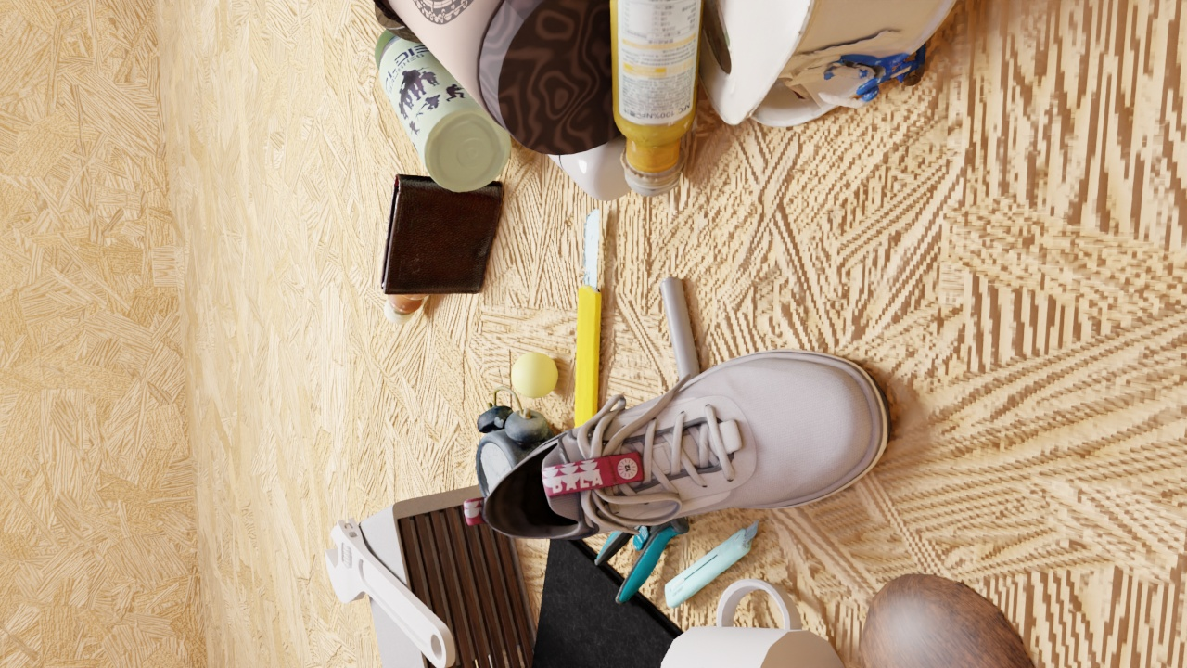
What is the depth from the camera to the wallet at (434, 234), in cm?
79.1
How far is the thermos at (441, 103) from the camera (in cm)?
78.0
